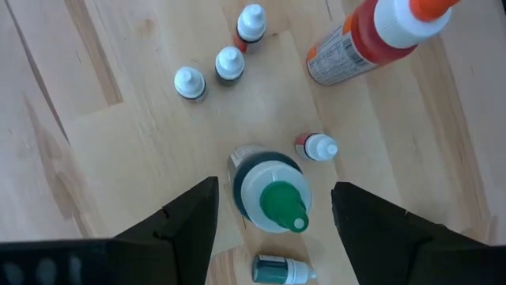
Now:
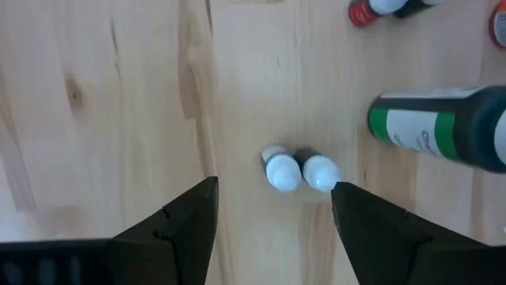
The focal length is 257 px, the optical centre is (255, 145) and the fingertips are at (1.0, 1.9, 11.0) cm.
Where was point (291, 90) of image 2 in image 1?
[152, 169]
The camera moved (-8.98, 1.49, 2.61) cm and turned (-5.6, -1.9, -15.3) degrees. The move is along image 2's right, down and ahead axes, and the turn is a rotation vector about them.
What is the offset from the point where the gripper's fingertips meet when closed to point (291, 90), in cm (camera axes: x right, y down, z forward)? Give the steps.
In image 1: (152, 169)
Lens distortion: small
Corrected for the turn = (152, 169) rotated by (5.6, 1.9, 15.3) degrees = (162, 117)
Disparity in x = 162 - 291 = -129 px
Pixels from centre = 162 - 255 = -93 px
Depth = (focal length × move right - pixels from centre × move ahead) / disparity = (257 × (-8.98) - (-93) × 2.61) / (-129) = (-2307.86 - (-242.73)) / (-129) = -2065.13 / (-129) = 16.0 cm
Right of the camera = (x - centre x) × depth / focal length = (291 - 255) × 16.0 / 257 = 2.2 cm
Down from the camera = (y - centre y) × depth / focal length = (90 - 145) × 16.0 / 257 = -3.4 cm
Offset = (right, down, depth) - fingertips = (2.2, -3.4, 16.0) - (1.0, 1.9, 11.0) = (1.2, -5.3, 5.0) cm
Between the fingers? no
